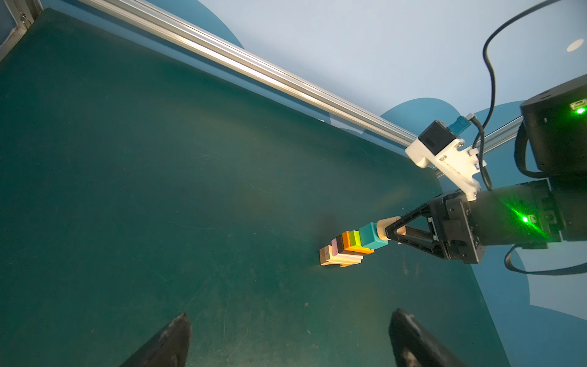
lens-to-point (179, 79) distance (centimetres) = 42
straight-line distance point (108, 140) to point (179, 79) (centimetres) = 19
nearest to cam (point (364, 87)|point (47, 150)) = point (47, 150)
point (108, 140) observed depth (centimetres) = 32
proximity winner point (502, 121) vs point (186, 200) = point (186, 200)
